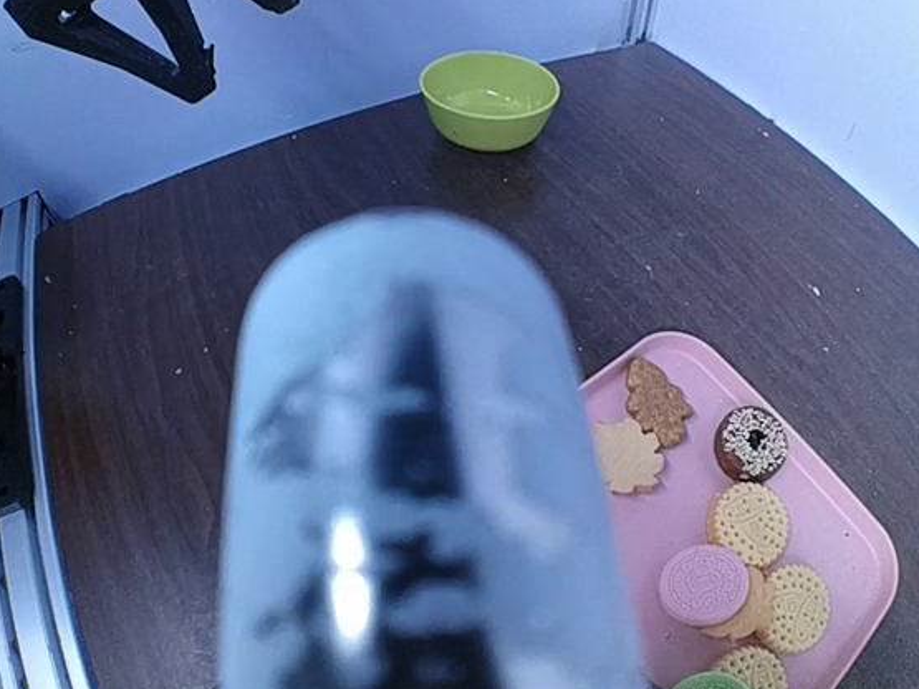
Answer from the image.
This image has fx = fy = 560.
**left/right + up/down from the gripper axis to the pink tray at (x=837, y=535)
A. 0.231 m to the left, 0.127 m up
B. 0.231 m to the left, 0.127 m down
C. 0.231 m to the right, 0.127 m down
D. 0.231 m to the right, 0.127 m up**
C. 0.231 m to the right, 0.127 m down

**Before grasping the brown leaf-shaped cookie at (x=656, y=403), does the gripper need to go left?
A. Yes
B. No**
B. No

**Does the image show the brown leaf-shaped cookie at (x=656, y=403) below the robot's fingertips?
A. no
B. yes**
A. no

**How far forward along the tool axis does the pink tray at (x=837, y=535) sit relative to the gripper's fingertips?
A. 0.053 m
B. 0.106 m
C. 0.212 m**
B. 0.106 m

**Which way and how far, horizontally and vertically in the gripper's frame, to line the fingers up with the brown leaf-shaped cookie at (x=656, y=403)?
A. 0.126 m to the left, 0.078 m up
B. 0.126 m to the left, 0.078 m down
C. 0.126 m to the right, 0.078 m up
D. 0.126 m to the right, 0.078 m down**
D. 0.126 m to the right, 0.078 m down

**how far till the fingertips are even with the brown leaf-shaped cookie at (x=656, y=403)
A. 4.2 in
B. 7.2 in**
B. 7.2 in

